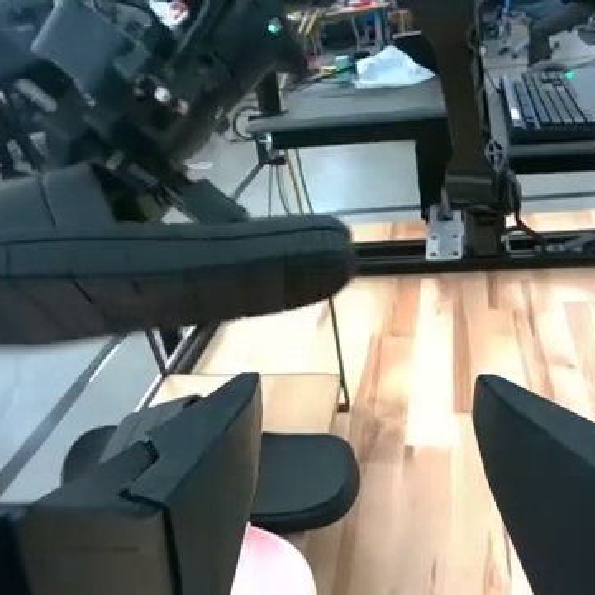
### To reach the pink slide at (276,569), how far do I go left or right, up or down, forward or back? (in centimeters) Format: JSON Use signs: + is right and up and forward.
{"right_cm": -4.0, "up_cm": -23.2, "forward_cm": 17.6}

